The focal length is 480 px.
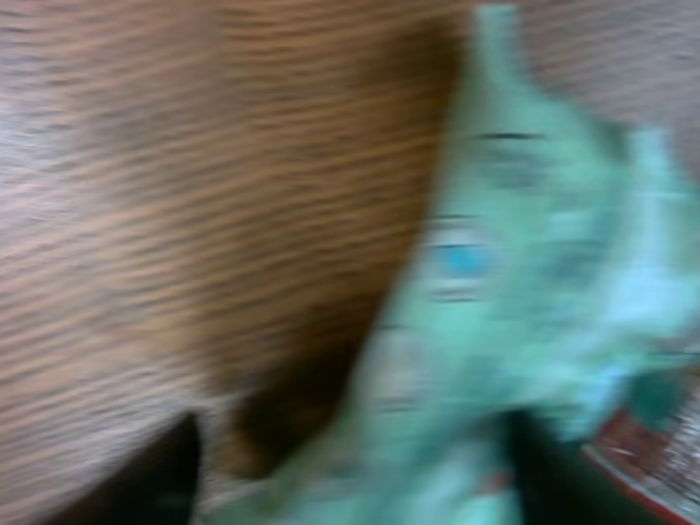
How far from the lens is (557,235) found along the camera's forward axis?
83 mm

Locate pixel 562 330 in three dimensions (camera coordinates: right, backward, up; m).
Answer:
(0.038, -0.085, -0.012)

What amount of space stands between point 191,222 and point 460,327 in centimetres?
5.6

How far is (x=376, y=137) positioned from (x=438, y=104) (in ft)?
0.046

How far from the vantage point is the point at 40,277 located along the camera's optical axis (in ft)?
0.310

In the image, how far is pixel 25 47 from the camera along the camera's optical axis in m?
0.082

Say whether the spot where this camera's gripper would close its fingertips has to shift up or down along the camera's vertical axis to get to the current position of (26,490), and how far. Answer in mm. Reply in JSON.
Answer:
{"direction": "down", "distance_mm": 18}

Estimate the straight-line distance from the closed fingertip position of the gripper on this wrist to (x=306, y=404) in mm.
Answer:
20

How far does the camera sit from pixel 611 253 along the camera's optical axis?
0.083m

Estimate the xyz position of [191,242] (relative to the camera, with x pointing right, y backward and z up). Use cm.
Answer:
(-3.2, -9.7, 0.4)

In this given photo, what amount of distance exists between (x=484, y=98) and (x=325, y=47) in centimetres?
3.3

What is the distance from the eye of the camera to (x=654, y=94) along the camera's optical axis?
10.1cm

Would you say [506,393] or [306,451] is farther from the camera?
[306,451]

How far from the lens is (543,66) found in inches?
3.78

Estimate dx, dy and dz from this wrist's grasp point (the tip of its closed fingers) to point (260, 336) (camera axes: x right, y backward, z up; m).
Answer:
(-0.021, -0.010, 0.018)

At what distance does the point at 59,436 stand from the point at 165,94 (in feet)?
0.257

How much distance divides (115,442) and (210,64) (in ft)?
0.278

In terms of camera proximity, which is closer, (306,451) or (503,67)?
(503,67)

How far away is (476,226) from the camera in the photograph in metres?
0.084

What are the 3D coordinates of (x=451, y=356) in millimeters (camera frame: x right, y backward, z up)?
(18, -85, -17)

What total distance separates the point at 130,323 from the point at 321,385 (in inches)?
1.74

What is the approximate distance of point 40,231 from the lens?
0.092 metres

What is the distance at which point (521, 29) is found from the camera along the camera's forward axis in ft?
0.305

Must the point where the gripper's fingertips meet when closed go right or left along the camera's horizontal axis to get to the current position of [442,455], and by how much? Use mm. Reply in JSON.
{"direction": "right", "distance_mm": 17}
